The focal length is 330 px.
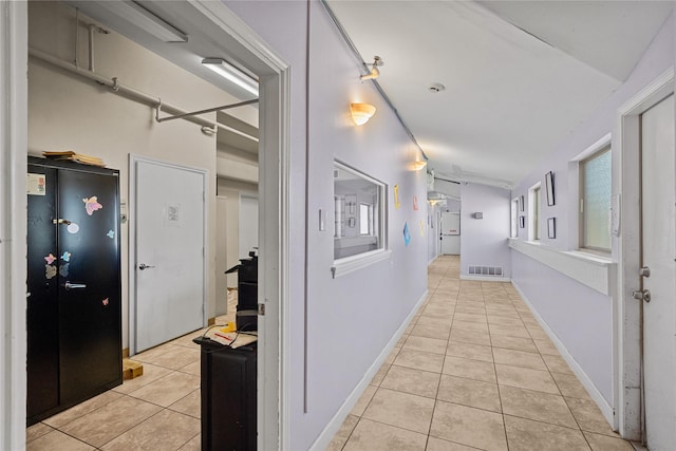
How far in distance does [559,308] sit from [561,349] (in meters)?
0.39

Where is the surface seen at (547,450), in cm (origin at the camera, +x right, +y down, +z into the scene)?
(123, 132, 194)

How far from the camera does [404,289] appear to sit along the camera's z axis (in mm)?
4176

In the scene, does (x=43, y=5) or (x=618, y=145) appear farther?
(x=43, y=5)

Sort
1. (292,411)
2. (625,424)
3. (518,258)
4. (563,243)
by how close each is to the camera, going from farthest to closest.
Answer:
1. (518,258)
2. (563,243)
3. (625,424)
4. (292,411)

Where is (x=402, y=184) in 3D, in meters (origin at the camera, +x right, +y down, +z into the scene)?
(0.81, -0.51, 4.12)

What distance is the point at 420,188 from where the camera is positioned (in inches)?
216

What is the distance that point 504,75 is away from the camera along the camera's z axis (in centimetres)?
228

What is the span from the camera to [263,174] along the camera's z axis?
152 cm

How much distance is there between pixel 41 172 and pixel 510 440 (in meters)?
3.42

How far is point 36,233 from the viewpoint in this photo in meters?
2.15

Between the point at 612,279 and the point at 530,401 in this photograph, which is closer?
the point at 612,279

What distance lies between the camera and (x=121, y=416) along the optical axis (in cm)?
227

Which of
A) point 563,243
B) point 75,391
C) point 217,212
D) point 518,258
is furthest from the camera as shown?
point 518,258

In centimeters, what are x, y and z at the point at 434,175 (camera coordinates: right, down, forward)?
(255, -131, 876)

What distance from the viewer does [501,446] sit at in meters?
1.98

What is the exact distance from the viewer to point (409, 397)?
2523mm

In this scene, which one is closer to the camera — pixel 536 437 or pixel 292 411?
pixel 292 411

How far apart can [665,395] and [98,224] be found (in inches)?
146

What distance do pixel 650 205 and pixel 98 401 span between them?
12.6ft

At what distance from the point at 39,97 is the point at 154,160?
1026 mm

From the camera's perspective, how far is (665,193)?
1712 mm

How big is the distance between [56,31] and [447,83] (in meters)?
3.09
